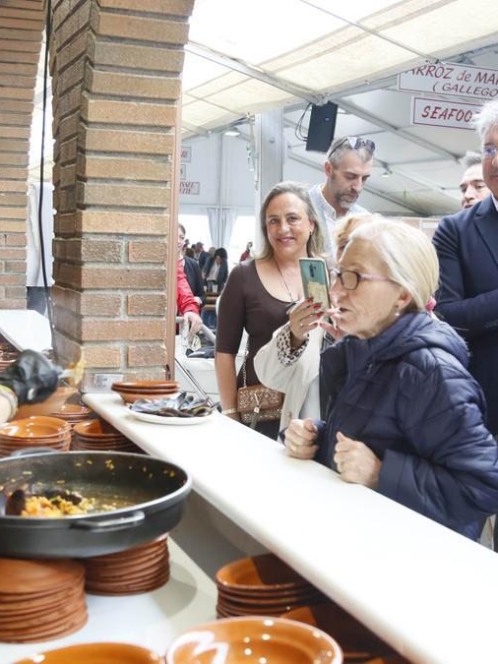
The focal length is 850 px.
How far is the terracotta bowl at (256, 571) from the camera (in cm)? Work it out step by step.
Endpoints: (215, 580), (306, 580)
Actual span ~ 16.4 cm
Apparent span = 306 - 215 = 91 px
Depth = focal length * actual span / apparent span = 850 * 16.4 / 91 = 153.2 cm
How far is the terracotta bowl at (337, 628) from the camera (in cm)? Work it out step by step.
Endpoints: (282, 613), (397, 657)
Actual span ~ 21.0 cm
Apparent span = sqrt((397 - 282)**2 + (657 - 613)**2) = 123 px
Depth = focal length * actual span / apparent span = 850 * 21.0 / 123 = 145.1 cm
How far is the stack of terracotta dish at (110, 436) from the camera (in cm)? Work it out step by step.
Endpoints: (71, 446), (141, 450)
Actual span ~ 20.8 cm
Apparent span = sqrt((141 - 71)**2 + (450 - 446)**2) = 70 px
Depth = focal length * actual span / apparent span = 850 * 20.8 / 70 = 252.6 cm
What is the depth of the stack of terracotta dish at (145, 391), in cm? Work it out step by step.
Endpoints: (111, 390), (178, 386)
Actual span ~ 21.6 cm
Apparent span = sqrt((178 - 111)**2 + (390 - 386)**2) = 67 px
Depth = focal length * actual span / apparent span = 850 * 21.6 / 67 = 274.0 cm
